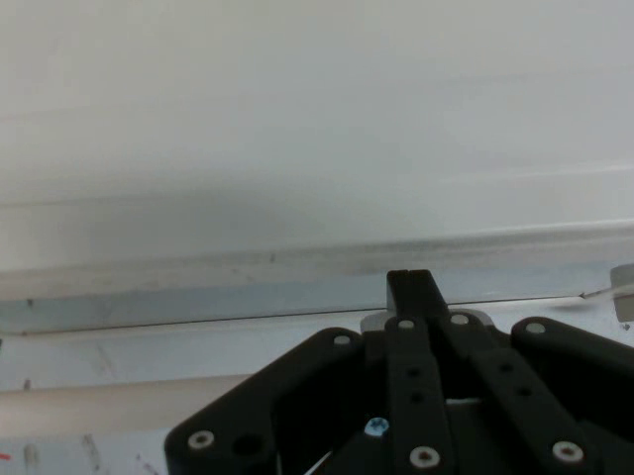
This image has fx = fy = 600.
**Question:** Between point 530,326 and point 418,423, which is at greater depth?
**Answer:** Point 530,326.

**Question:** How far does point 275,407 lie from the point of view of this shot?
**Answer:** Around 118 millimetres.

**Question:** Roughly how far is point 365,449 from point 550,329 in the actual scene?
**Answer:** approx 61 millimetres

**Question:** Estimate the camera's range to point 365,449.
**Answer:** Somewhere near 106 millimetres.

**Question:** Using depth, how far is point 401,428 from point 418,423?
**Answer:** Best guess: 4 millimetres.

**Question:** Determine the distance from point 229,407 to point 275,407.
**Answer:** roughly 9 millimetres

